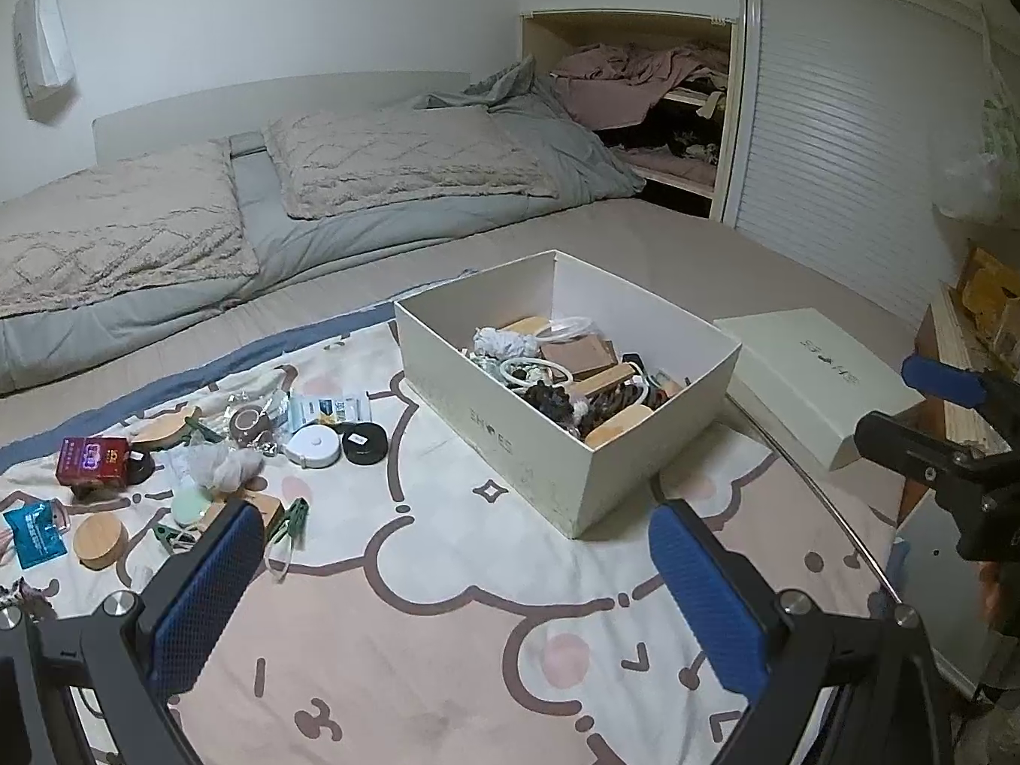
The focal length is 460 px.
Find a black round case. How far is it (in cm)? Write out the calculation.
Location: (364, 442)
Edges: (342, 447), (387, 438)
Apparent size = sqrt((387 - 342)^2 + (447 - 438)^2) = 46 px
Actual size ≈ 4.9 cm
Distance from the camera = focal length * actual size / apparent size = 460 * 4.9 / 46 = 49.0 cm
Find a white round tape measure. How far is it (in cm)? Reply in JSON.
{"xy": [316, 445], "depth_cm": 47.3}
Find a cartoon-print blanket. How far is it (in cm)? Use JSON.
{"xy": [428, 670], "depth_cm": 28.9}
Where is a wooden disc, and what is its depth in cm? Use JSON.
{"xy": [101, 540], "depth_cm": 34.5}
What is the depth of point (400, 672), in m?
0.287
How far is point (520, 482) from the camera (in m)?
0.428
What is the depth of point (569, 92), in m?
1.308
